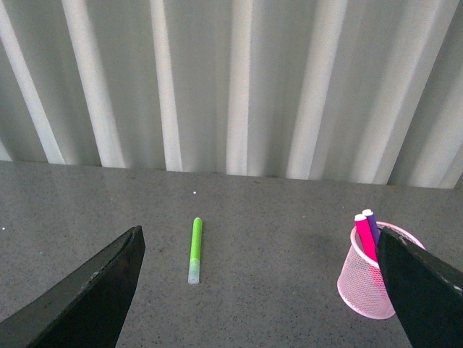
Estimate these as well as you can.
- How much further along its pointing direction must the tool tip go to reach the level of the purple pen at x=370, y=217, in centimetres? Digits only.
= 21.9
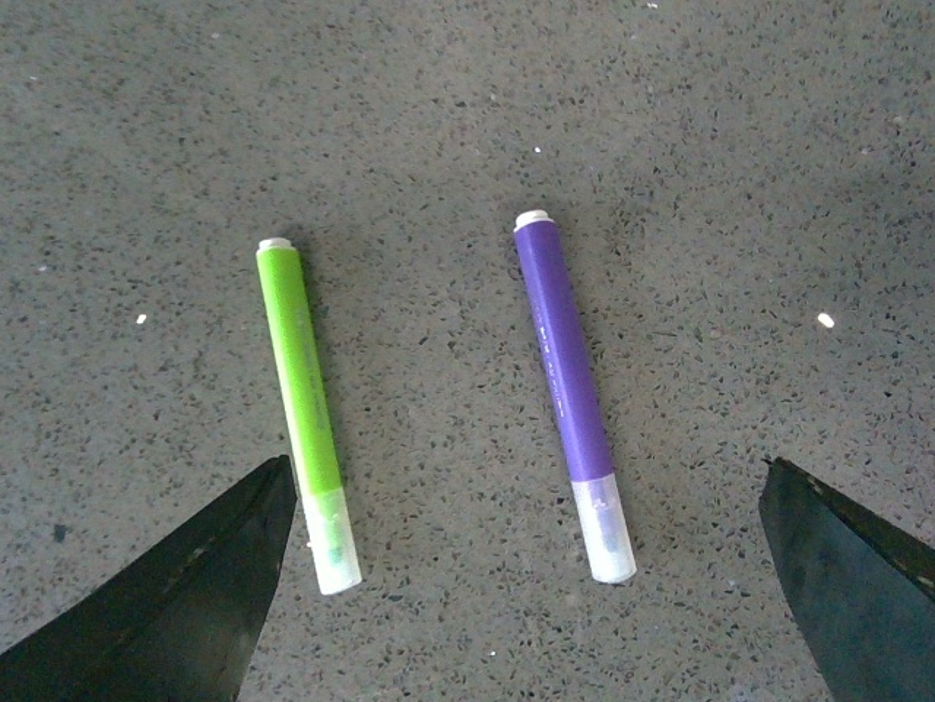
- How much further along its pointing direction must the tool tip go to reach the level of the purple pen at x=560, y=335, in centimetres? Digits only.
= 10.3
